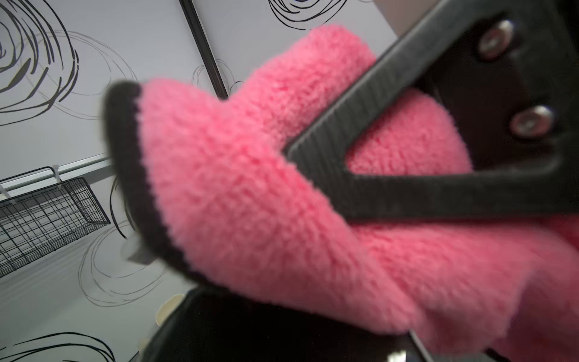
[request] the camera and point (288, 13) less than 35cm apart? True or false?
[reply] False
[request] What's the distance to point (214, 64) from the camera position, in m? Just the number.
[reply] 0.760
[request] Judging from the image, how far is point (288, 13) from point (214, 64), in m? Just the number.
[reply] 0.337
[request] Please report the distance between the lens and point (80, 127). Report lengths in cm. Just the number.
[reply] 47.3
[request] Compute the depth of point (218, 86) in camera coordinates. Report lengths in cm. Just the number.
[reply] 77.9
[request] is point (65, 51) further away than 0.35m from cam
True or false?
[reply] True
